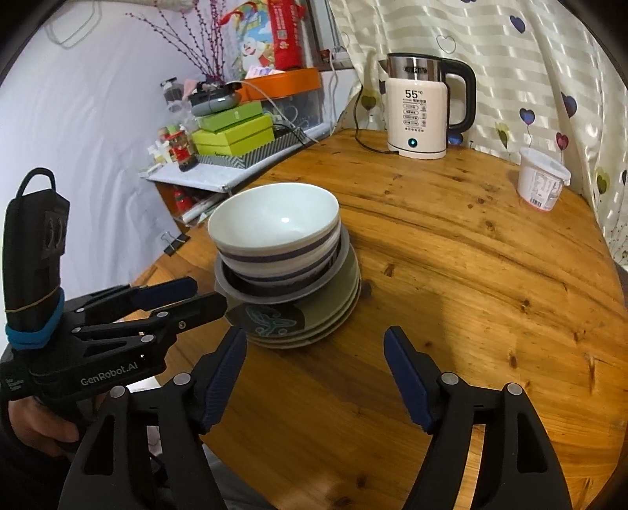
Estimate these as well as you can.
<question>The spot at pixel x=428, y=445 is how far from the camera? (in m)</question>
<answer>The depth is 0.133 meters.</answer>
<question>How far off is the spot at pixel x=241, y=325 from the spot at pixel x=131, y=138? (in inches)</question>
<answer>Roughly 43.6 inches.</answer>
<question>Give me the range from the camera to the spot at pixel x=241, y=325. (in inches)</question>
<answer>8.1 inches or so.</answer>
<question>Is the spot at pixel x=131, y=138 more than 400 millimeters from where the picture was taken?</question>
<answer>yes</answer>
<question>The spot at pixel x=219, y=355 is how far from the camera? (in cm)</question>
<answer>Roughly 9.0 centimeters.</answer>
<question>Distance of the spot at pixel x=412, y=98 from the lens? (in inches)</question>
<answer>14.3 inches or so.</answer>
